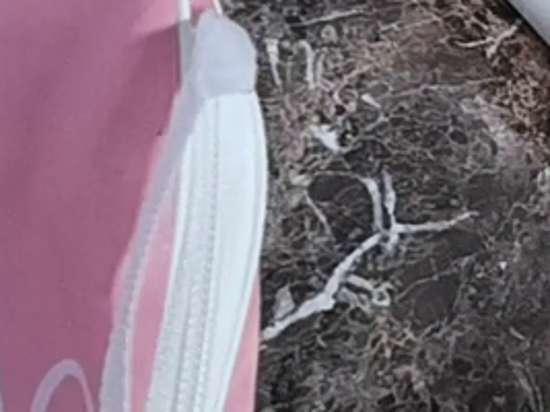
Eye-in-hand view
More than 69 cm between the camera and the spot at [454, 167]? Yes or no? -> no
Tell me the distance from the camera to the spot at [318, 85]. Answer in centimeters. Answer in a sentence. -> The camera depth at the spot at [318, 85] is 30.9 cm.
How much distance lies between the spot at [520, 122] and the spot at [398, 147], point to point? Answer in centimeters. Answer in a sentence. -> Measured point to point, the spot at [520, 122] and the spot at [398, 147] are 7.9 cm apart.
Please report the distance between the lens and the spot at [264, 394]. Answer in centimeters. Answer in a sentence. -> The camera is separated from the spot at [264, 394] by 25.7 cm.
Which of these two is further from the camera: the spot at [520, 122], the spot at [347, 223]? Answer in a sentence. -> Depth comparison of the spot at [520, 122] and the spot at [347, 223]: the farther is the spot at [520, 122].
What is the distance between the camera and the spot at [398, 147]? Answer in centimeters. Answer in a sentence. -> The camera's distance to the spot at [398, 147] comes out to 31.2 cm.
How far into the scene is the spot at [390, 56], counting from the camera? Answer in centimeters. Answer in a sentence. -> The spot at [390, 56] sits 32.8 cm from the camera.
